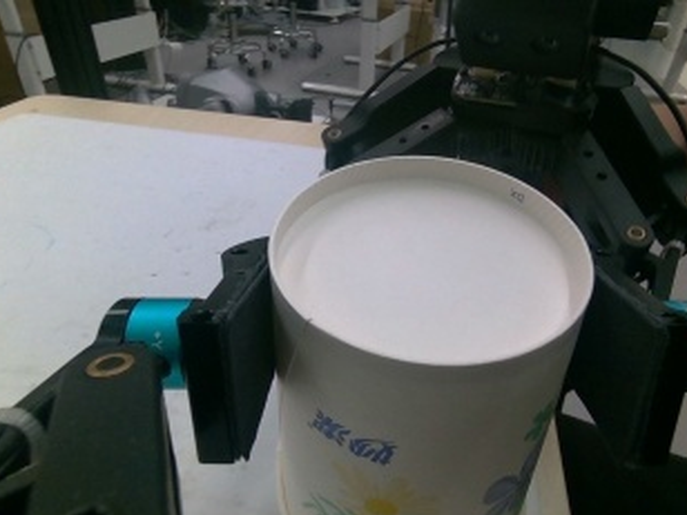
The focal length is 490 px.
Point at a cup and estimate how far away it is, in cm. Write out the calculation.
Pixel: (424, 335)
Endpoints: (277, 345), (574, 345)
Size in the image = 574 - 277 = 297 px
True size ≈ 5.2 cm
Depth = focal length × true size / size in the image = 490 × 5.2 / 297 = 8.6 cm
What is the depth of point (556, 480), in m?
0.204
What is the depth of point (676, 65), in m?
2.936
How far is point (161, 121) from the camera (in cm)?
54.1
